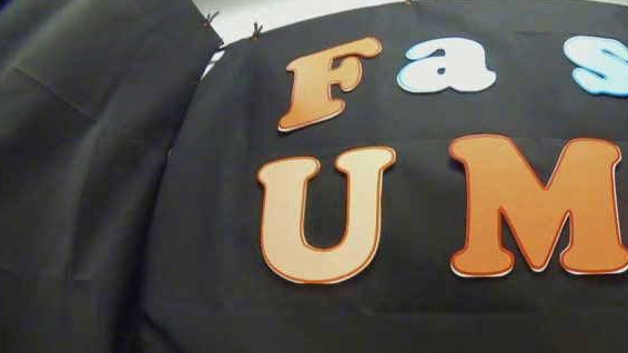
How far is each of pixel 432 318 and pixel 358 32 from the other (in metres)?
0.880

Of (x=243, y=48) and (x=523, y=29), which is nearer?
(x=523, y=29)

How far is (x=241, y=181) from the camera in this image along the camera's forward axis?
873 millimetres

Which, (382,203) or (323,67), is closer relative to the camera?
(382,203)

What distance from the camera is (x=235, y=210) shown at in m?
0.842

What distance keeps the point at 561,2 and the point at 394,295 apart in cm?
107.9

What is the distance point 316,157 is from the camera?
82.6cm

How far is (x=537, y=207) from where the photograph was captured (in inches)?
22.86

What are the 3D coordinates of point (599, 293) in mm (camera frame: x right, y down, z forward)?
(526, 229, 468)

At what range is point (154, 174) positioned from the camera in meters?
0.885

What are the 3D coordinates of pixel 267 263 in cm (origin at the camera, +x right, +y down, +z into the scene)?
(-10.6, 20.7, 75.3)

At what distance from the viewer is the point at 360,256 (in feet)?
2.264

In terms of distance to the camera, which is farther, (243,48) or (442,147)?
(243,48)

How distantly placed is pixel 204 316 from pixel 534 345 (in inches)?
28.35

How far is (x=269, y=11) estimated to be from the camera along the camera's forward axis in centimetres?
125.6

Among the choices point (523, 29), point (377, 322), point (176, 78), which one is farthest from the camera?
point (176, 78)

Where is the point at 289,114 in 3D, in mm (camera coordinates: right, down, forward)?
(-71, -181, 916)

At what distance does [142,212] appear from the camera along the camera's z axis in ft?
2.695

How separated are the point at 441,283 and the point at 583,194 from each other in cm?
35.6

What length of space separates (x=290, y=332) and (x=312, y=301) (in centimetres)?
9.3

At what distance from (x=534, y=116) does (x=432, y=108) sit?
0.758ft

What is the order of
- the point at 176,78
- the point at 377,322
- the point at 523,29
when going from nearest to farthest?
the point at 377,322 → the point at 523,29 → the point at 176,78

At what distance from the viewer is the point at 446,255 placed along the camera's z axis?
62.1cm
